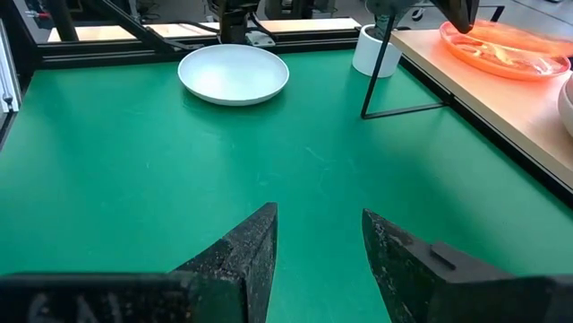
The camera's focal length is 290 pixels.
Side offset from my fingertips to the orange plate at (x=517, y=64)?
A) left: 26.3 cm
B) right: 26.3 cm
=> B) right: 26.3 cm
How far to go forward till I'm level with the orange plate at (x=517, y=64)?
A) 53.0 cm
B) 208.3 cm
C) 105.1 cm
D) 26.8 cm
=> D) 26.8 cm
